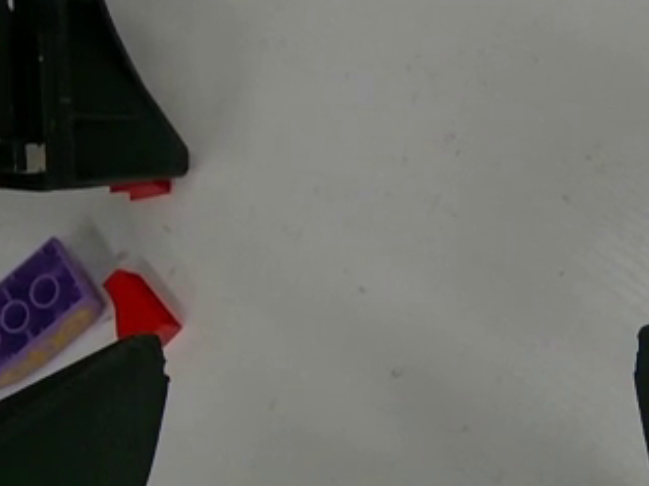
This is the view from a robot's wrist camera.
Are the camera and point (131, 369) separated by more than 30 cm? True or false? false
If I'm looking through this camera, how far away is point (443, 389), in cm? about 29.8 cm
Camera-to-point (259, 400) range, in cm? about 32.3 cm
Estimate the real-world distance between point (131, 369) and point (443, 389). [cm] about 18.1 cm
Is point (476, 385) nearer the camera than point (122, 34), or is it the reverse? point (476, 385)
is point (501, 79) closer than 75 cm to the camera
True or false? true
